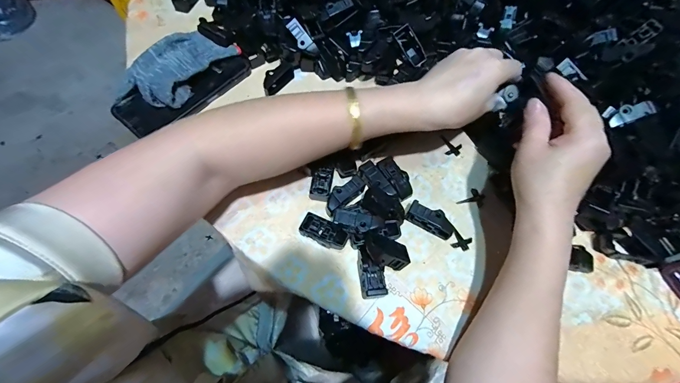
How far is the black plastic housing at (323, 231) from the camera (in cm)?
31.6
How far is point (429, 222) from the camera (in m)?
0.312
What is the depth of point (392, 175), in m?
0.337
